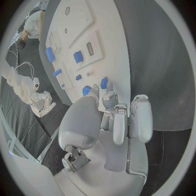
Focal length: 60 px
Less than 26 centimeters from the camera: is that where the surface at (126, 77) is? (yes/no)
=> yes
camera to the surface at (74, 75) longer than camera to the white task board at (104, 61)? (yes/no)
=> yes
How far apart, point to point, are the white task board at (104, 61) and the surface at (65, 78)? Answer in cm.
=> 19.7 centimeters
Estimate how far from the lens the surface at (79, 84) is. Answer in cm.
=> 21.0 centimeters
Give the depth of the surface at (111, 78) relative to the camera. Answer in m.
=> 0.133 meters
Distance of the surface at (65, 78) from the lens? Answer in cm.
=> 22.3 centimeters
